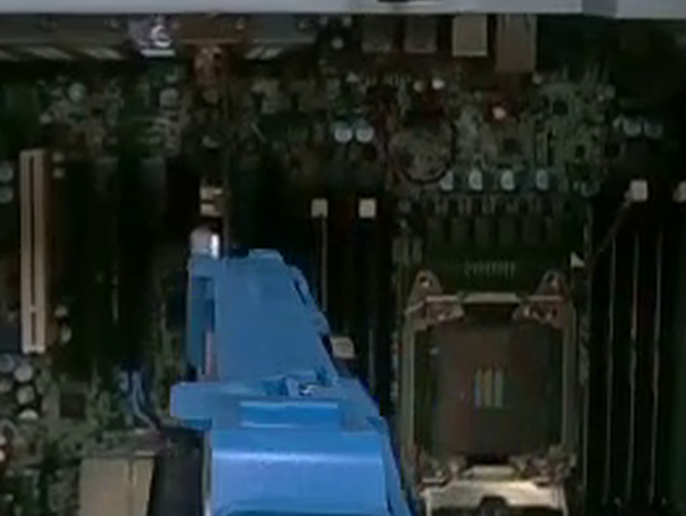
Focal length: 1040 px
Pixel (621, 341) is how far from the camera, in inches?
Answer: 18.9 in
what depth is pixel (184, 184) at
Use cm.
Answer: 44.3 cm
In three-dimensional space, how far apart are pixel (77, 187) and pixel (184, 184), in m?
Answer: 0.046 m
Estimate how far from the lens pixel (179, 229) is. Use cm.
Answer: 44.5 cm
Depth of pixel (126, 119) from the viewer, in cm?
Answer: 43.6 cm
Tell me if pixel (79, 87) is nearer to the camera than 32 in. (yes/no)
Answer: yes
